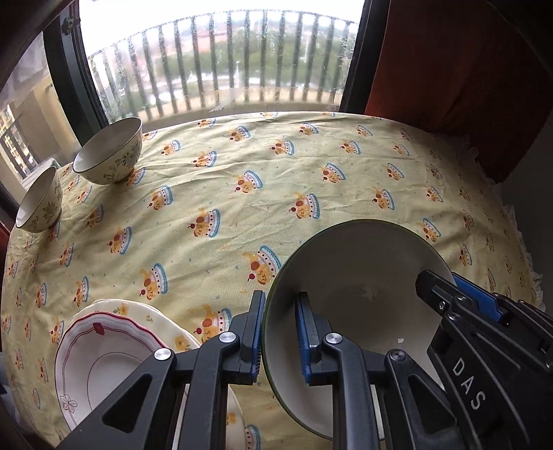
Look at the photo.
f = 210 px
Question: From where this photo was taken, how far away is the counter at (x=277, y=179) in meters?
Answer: Roughly 0.266 metres.

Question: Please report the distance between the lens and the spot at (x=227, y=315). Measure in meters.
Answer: About 0.183 metres.

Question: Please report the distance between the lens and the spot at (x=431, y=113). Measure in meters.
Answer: The spot at (x=431, y=113) sits about 0.339 metres away.

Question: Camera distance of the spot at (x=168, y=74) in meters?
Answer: Around 1.211 metres.

